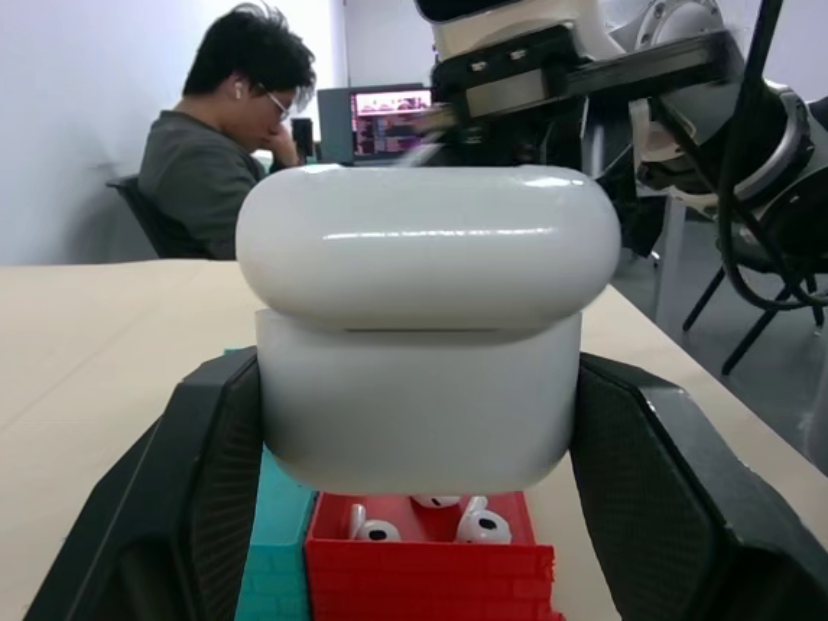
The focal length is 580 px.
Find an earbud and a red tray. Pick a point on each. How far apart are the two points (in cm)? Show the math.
Earbud: pixel (481, 524), depth ~ 21.3 cm
Red tray: pixel (427, 585), depth ~ 17.3 cm
Difference in the image plane ~ 2.5 cm
Depth difference = 21.3 - 17.3 = 4.0 cm
Distance = sqrt(difference in the image plane**2 + depth difference**2) = sqrt(2.5**2 + 4.0**2) = 4.7 cm
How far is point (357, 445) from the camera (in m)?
0.09
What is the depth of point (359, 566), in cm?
17.4
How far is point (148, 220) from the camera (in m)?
1.03
